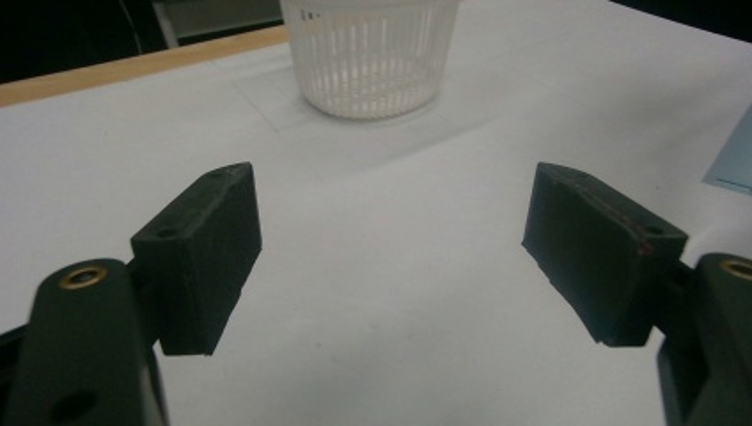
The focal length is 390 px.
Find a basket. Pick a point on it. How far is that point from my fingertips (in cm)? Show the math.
Where the fingertips would meet: at (393, 196), depth ≈ 10.8 cm
Basket: at (373, 54), depth ≈ 27.0 cm
Forward = object depth - fingertip depth = 27.0 - 10.8 = 16.2 cm
Right of the fingertips ≈ -0.7 cm
Down from the fingertips ≈ -10.7 cm
Total distance = sqrt(forward^2 + right^2 + down^2) = sqrt(16.2^2 + (-0.7)^2 + (-10.7)^2) = 19.4 cm
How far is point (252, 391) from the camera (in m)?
0.165
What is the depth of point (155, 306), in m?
0.072
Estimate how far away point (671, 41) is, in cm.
45.2
